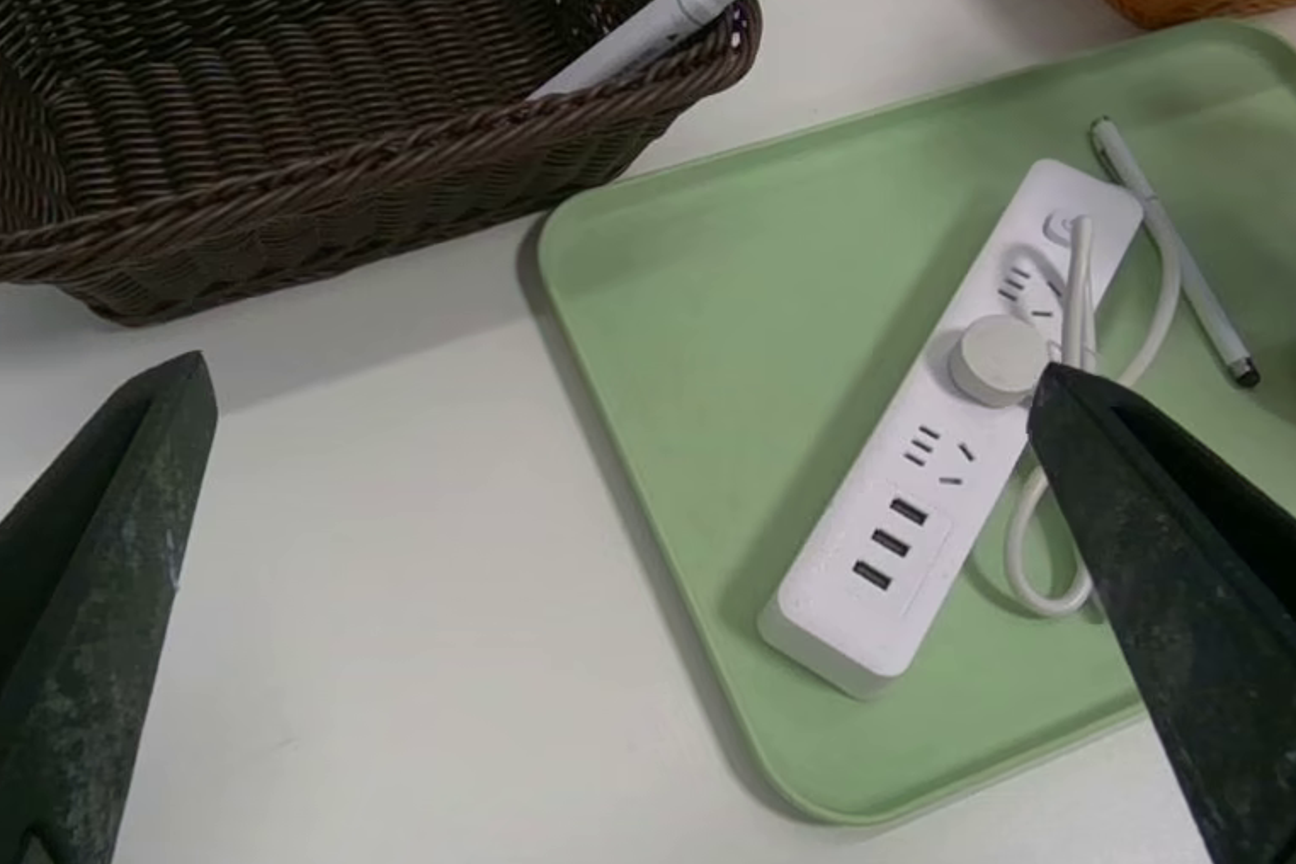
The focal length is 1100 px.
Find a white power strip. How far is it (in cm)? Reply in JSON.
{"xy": [878, 562], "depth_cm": 36.8}
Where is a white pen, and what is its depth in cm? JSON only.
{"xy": [1113, 153], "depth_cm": 48.3}
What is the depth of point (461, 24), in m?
0.502
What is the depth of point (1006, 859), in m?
0.356
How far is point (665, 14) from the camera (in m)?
0.387
